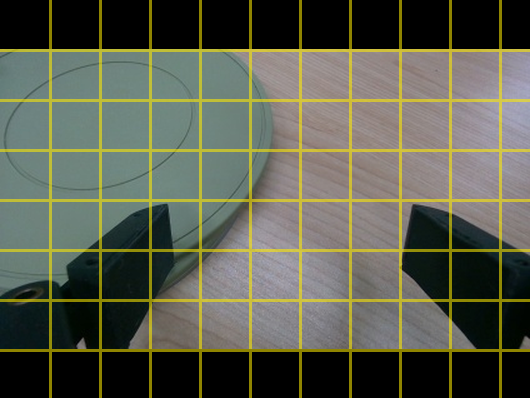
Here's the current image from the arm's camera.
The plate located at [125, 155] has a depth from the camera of 10.9 cm.
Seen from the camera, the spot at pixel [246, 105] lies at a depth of 13.3 cm.
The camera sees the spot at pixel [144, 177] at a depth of 10.4 cm.
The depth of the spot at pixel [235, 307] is 10.9 cm.
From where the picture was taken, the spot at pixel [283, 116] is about 15.9 cm away.
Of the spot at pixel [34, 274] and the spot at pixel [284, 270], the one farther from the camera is the spot at pixel [284, 270].
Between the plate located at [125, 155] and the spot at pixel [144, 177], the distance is 1.4 cm.
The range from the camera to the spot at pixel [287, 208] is 13.1 cm.
